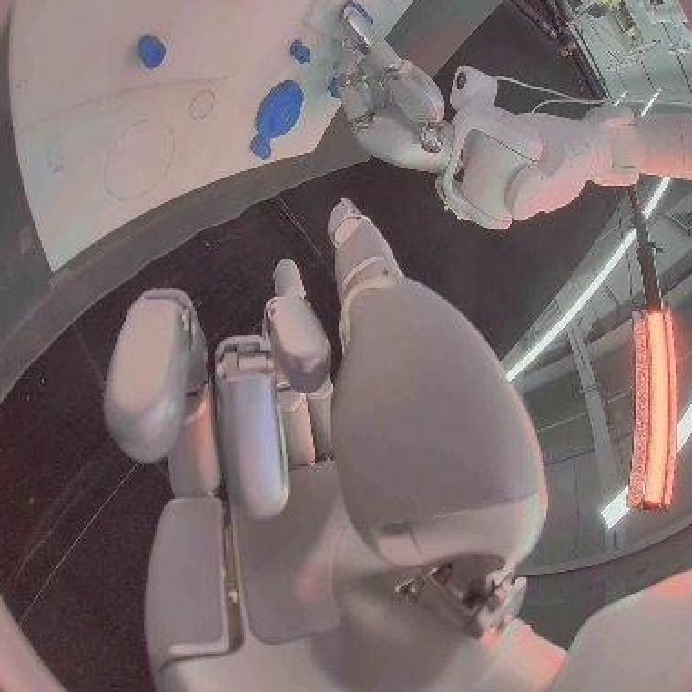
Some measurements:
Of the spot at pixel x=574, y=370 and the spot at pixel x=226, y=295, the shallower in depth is the spot at pixel x=226, y=295.
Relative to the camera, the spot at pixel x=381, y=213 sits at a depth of 92.8 cm.
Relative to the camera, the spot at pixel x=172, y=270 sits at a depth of 58.9 cm.
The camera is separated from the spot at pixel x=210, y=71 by 11.5 cm.
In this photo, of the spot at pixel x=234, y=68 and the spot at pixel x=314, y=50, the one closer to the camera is the spot at pixel x=234, y=68.
